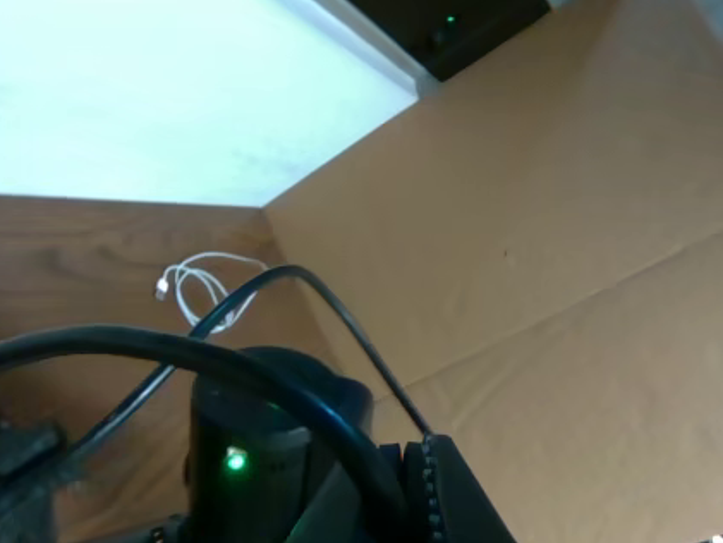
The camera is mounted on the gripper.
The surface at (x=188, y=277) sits 0.795m from the camera.
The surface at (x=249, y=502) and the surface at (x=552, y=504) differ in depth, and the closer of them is the surface at (x=249, y=502).
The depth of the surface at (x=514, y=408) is 0.892m.
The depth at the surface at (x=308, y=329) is 0.990m.
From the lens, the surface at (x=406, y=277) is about 0.946m away.
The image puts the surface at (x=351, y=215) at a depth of 0.979m.
